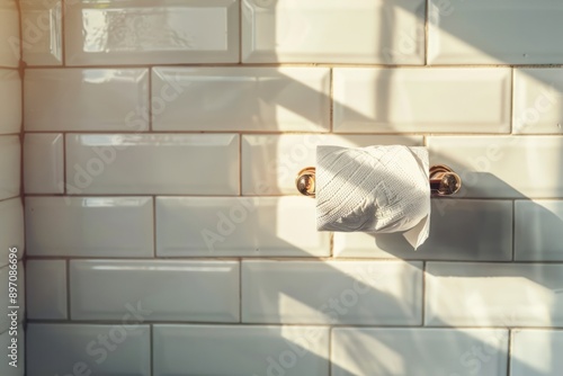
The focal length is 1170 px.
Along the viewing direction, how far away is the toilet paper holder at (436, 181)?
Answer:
114.7 centimeters
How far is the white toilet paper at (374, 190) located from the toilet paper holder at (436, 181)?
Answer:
7.9 centimeters
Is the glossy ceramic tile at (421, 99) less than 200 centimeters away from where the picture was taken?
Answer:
Yes
